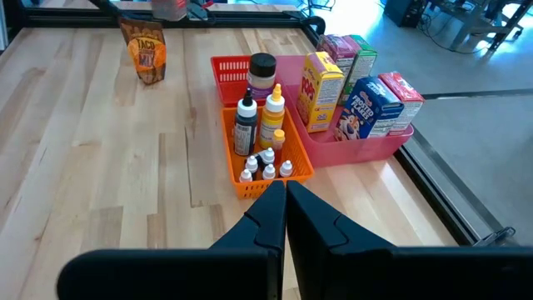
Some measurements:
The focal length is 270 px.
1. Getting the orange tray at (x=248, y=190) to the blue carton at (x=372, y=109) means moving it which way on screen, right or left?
right
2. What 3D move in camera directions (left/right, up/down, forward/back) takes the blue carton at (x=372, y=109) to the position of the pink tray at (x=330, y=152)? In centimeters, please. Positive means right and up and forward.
[-5.6, -6.4, 2.8]
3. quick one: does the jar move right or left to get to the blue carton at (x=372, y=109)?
right
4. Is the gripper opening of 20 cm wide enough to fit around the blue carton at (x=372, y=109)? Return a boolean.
True
